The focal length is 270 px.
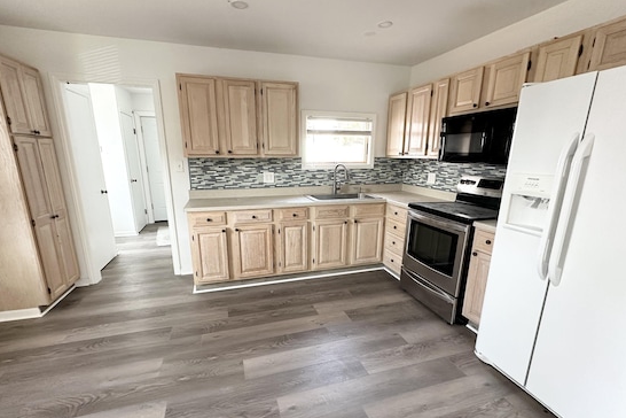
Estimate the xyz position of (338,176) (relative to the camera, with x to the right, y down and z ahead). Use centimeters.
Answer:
(36, -46, 372)

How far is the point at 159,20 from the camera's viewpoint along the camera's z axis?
2.35 m

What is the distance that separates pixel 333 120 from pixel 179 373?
3168 millimetres

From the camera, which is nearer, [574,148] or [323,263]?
[574,148]

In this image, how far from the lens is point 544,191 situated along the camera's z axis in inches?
60.6

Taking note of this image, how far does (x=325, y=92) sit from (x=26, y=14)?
2.88 metres

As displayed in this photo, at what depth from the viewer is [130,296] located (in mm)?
2833

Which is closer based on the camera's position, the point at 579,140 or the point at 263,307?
the point at 579,140

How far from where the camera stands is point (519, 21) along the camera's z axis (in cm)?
237

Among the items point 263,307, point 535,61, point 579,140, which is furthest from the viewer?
point 263,307

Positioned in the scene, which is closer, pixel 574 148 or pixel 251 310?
pixel 574 148

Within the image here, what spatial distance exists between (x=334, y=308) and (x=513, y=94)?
243 cm

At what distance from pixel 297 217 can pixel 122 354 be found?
193cm

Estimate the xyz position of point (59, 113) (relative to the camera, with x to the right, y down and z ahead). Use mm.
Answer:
(-2644, -997, 2721)

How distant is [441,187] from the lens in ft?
10.8

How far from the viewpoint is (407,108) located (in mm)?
3320

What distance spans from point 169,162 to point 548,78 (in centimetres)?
360

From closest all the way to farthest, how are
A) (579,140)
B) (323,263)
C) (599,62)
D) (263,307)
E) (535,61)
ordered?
(579,140)
(599,62)
(535,61)
(263,307)
(323,263)

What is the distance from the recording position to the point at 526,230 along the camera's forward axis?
1.64 metres

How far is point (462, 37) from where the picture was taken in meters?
2.74

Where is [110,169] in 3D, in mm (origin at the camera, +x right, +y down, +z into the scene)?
(-3640, -714, 4720)

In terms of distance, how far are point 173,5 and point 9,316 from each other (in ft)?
10.1

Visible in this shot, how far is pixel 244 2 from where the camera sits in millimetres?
2069
